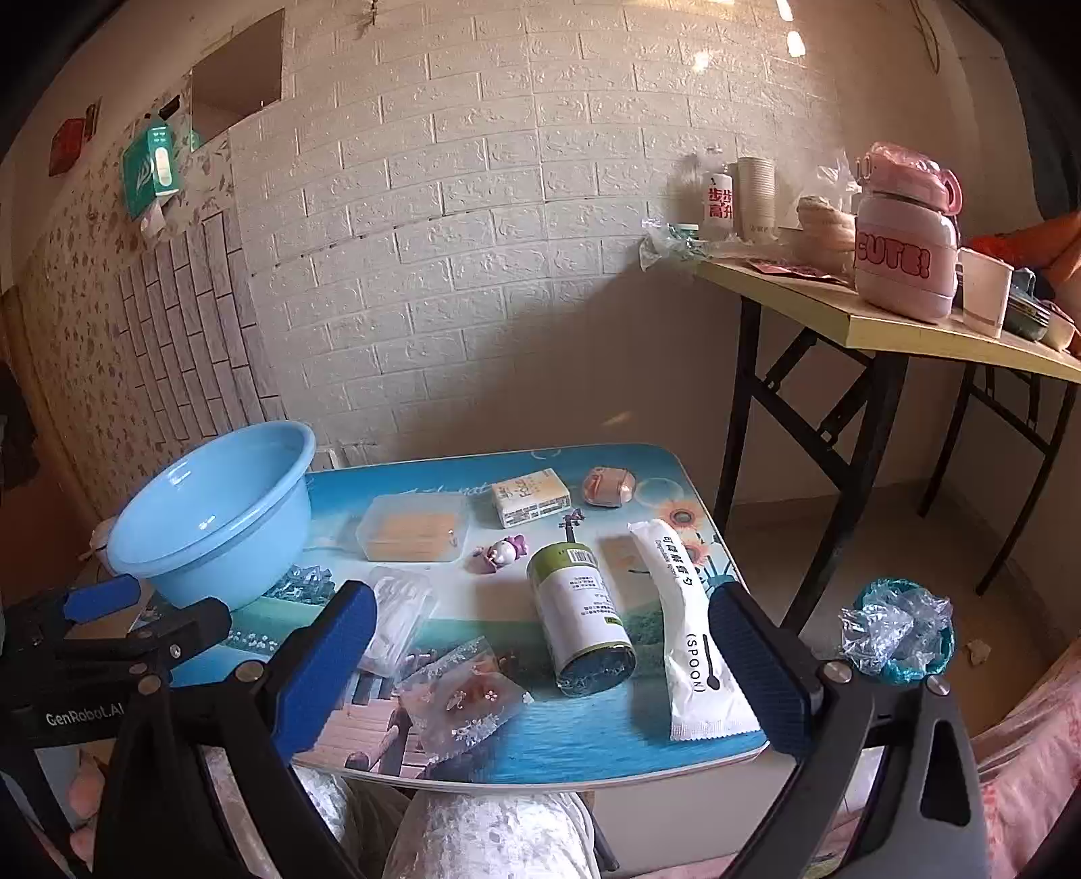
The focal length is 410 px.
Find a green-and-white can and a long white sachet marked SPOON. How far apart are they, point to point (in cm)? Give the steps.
Green-and-white can: at (585, 616), depth ≈ 21.4 cm
Long white sachet marked SPOON: at (690, 629), depth ≈ 22.5 cm
Offset in the image plane ≈ 6.8 cm
Depth offset = 22.5 - 21.4 = 1.1 cm
Straight-line distance = √(offset in the image plane² + depth offset²) = √(6.8² + 1.1²) = 6.9 cm
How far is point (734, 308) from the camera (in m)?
0.764
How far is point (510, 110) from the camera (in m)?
0.557
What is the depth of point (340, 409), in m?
0.896
